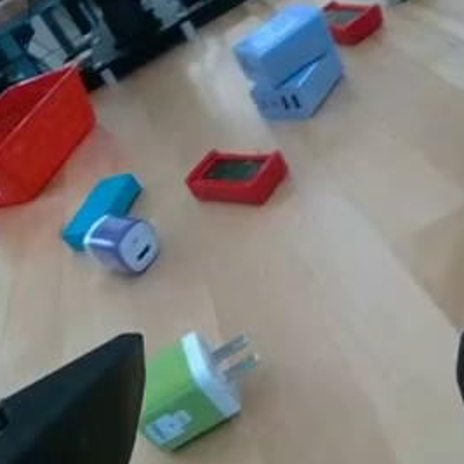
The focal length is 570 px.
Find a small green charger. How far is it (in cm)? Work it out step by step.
Position in the image: (193, 402)
Edge pixels: (170, 346), (218, 423)
Span in the image = √((218 - 170)² + (423 - 346)²) = 91 px
Actual span ≈ 3.8 cm
Depth = focal length × actual span / span in the image = 570 × 3.8 / 91 = 23.8 cm
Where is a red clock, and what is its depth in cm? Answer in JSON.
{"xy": [235, 178], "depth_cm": 36.3}
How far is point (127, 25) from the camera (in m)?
0.64
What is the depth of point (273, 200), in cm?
34.7
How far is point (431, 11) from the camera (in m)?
0.43
